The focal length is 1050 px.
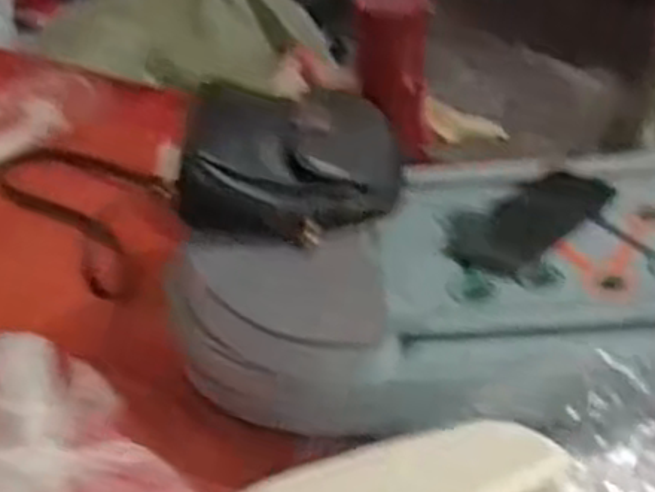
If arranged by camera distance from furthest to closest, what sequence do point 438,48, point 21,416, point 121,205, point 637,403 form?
point 438,48 → point 121,205 → point 637,403 → point 21,416

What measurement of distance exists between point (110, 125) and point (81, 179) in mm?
92

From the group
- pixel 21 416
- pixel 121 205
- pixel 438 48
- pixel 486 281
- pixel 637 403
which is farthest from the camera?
pixel 438 48

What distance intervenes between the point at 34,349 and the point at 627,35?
75.56 inches

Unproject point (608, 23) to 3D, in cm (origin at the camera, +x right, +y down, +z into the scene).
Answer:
(60.4, -47.9, 227.8)

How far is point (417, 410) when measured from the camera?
74.2 centimetres

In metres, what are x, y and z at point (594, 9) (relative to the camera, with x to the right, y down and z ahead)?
(0.574, -0.507, 2.273)

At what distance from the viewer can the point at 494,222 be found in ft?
2.86

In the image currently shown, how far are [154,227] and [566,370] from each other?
1.426 feet

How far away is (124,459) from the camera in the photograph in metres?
0.60

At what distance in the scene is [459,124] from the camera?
1078 mm

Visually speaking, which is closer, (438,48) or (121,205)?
(121,205)

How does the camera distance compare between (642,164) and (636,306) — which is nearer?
(636,306)

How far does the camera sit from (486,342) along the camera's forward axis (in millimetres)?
764

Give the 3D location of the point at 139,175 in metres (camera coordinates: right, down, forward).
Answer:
(-0.197, -0.074, 1.097)

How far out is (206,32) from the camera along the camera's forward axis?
1652mm

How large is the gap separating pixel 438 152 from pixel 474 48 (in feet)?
4.59

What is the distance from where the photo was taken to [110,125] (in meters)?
1.15

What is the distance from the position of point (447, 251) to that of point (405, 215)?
47 millimetres

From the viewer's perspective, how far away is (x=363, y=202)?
82.3cm

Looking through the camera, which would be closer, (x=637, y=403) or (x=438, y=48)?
(x=637, y=403)

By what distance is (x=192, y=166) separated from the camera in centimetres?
78.7

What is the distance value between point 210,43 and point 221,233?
0.91 metres
